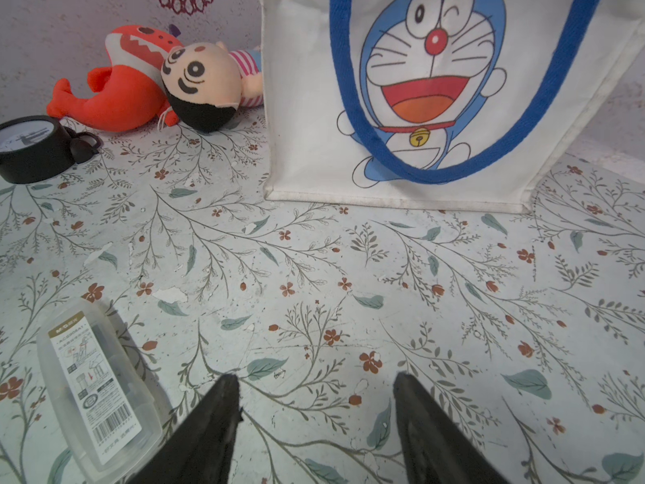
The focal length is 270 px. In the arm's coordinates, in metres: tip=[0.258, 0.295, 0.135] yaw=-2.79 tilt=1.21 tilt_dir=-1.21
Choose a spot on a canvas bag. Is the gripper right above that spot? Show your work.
Canvas bag: at (488, 78)
Where the gripper would land: (320, 447)
Offset right in the picture ≈ 0.150 m
Offset up in the picture ≈ 0.234 m
Picture right, in the arm's axes = (cos(yaw), sin(yaw)) = (cos(-2.79), sin(-2.79)) = (-0.939, -0.344)
Picture up, in the arm's axes = (-sin(yaw), cos(yaw)) = (0.344, -0.939)
Move = offset right × picture right + offset up × picture up = 0.150 × (-0.939, -0.344) + 0.234 × (0.344, -0.939) = (-0.060, -0.271) m
Goal = tip + move = (0.258, 0.295) + (-0.060, -0.271) = (0.198, 0.024) m
Length of the move = √((-0.060)² + (-0.271)²) = 0.278 m
Lined up (within 0.02 m)? 0.278 ≥ 0.02, so no
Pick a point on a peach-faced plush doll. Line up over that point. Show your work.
Peach-faced plush doll: at (211, 78)
Where the gripper would land: (320, 447)
Offset right in the picture ≈ -0.144 m
Offset up in the picture ≈ 0.360 m
Picture right, in the arm's axes = (cos(yaw), sin(yaw)) = (cos(-2.79), sin(-2.79)) = (-0.939, -0.344)
Picture up, in the arm's axes = (-sin(yaw), cos(yaw)) = (0.344, -0.939)
Move = offset right × picture right + offset up × picture up = -0.144 × (-0.939, -0.344) + 0.360 × (0.344, -0.939) = (0.259, -0.289) m
Goal = tip + move = (0.258, 0.295) + (0.259, -0.289) = (0.517, 0.006) m
Length of the move = √(0.259² + (-0.289)²) = 0.388 m
Already lined up (within 0.02 m)? 0.388 ≥ 0.02, so no
